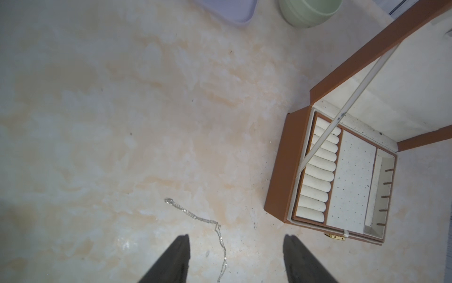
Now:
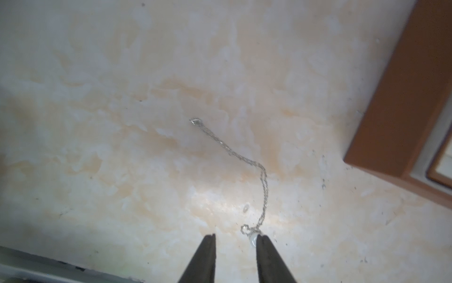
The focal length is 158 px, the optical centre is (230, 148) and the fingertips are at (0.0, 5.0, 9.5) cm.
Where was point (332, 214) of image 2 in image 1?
[262, 243]
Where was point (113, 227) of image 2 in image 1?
out of view
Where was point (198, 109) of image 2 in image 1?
[170, 192]
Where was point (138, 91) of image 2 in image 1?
[126, 187]
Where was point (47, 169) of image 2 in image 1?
[40, 260]
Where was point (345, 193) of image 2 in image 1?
[268, 229]
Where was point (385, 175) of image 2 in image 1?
[279, 219]
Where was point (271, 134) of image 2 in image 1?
[219, 201]
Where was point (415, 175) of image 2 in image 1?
[288, 219]
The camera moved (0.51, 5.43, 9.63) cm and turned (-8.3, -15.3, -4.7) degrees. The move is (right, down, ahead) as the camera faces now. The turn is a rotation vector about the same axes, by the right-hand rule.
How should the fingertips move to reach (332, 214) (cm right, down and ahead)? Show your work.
In image 1: (262, 243)
Lens distortion: small
Corrected for the turn = (262, 243) rotated by (8.3, 15.3, 4.7) degrees = (298, 225)
Disparity in x = 298 − 332 = -34 px
Pixels from centre = 298 − 230 = 68 px
Depth = (focal length × move right − pixels from centre × move ahead) / disparity = (158 × 0.51 − 68 × 9.63) / (-34) = (80.58 − 654.84) / (-34) = -574.26 / (-34) = 16.9 cm
Right of the camera ≈ 10.8 cm
Down from the camera ≈ 6.5 cm
Offset = (right, down, depth) − fingertips = (10.8, 6.5, 16.9) − (0.0, 5.0, 9.5) = (10.8, 1.5, 7.4) cm
Would the fingertips close on that exact spot? no
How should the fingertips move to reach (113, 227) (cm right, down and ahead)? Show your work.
In image 1: out of view, so can't triangulate
Estimated depth ≈ 16.0 cm
Right of the camera ≈ -11.9 cm
Down from the camera ≈ 7.5 cm
Offset = (right, down, depth) − fingertips = (-11.9, 7.5, 16.0) − (0.0, 5.0, 9.5) = (-11.9, 2.5, 6.5) cm
Would the fingertips close on that exact spot? no
